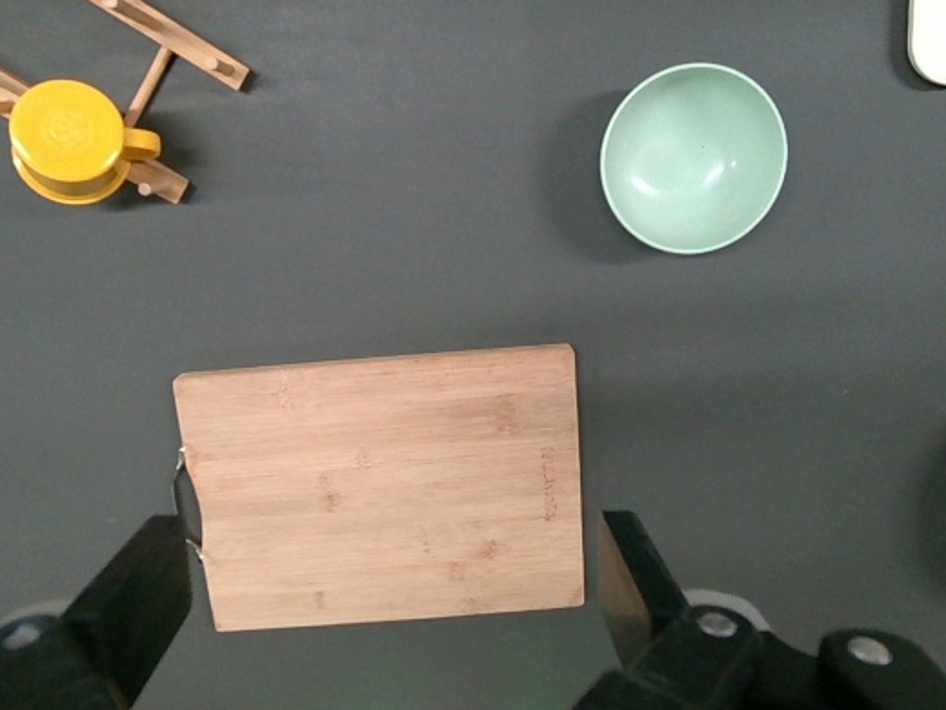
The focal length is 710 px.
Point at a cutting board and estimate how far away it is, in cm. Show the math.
Position in the image: (392, 488)
Edge pixels: (199, 503), (578, 474)
Size in the image = sqrt((578 - 199)^2 + (503 - 474)^2) = 380 px
Real size: about 32.4 cm
Distance from the camera = focal length * real size / size in the image = 710 * 32.4 / 380 = 60.5 cm
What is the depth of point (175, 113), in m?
0.548
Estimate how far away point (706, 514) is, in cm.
61.7
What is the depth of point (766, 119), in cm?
50.4
